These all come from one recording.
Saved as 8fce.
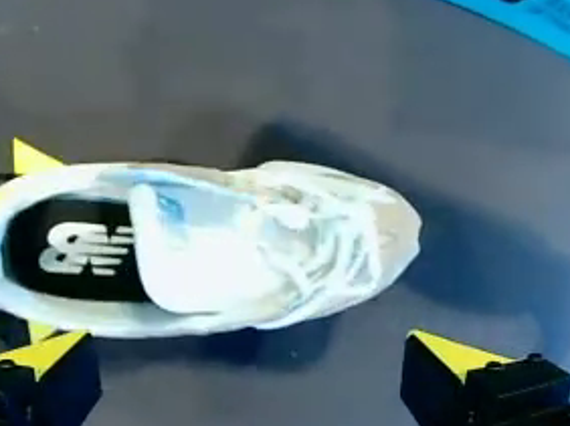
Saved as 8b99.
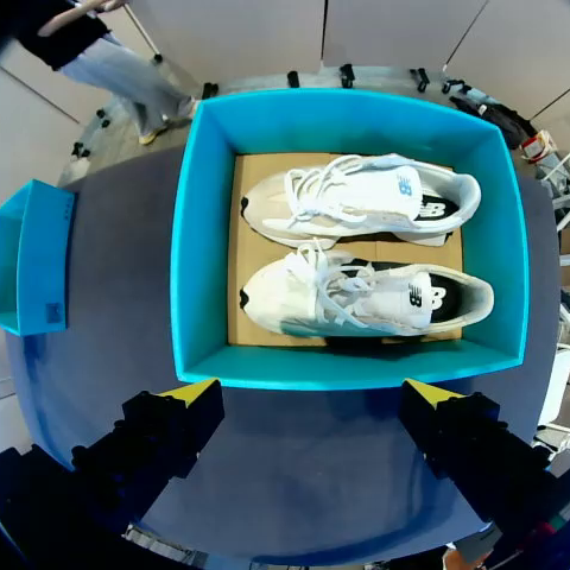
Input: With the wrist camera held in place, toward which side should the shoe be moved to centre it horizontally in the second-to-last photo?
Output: Right.
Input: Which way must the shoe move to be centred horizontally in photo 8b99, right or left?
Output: Left.
